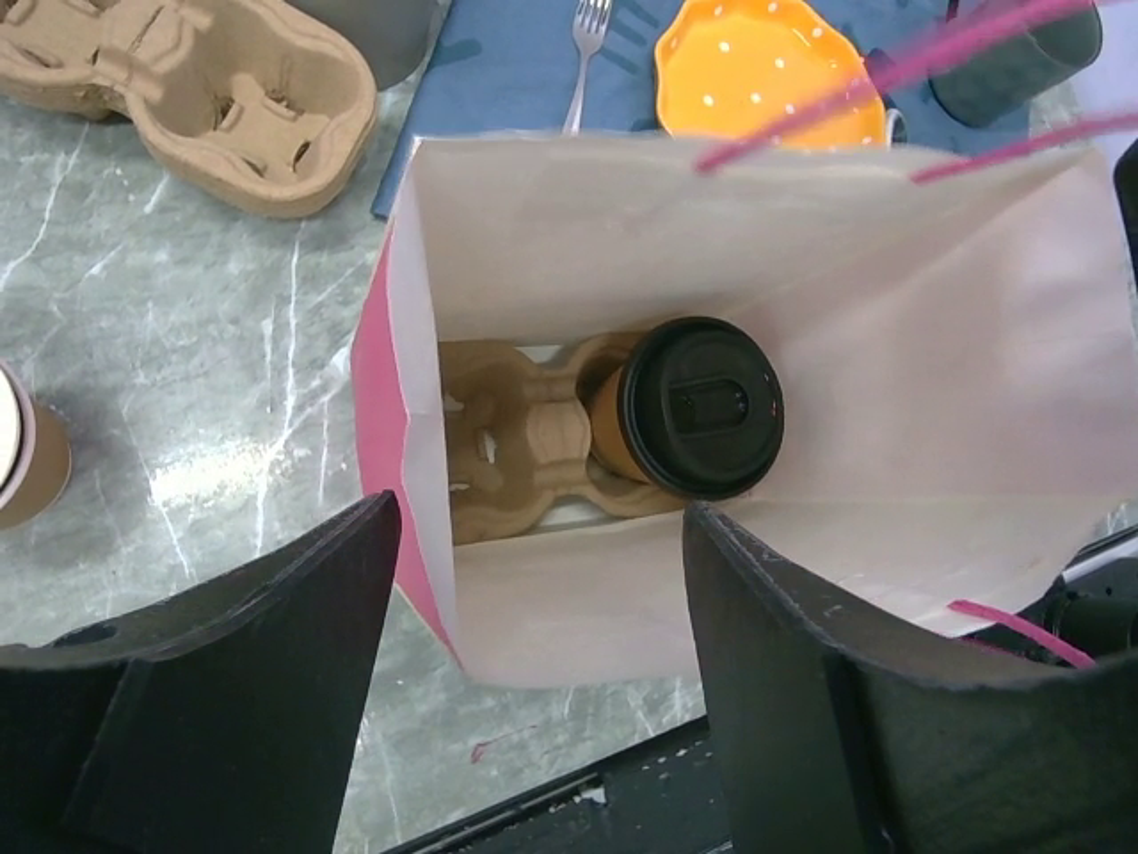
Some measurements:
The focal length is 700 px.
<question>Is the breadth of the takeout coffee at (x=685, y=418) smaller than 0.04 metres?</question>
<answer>no</answer>
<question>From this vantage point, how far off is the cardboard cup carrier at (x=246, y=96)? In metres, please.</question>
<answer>0.384</answer>
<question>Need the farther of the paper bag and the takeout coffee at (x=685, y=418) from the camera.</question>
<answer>takeout coffee</answer>
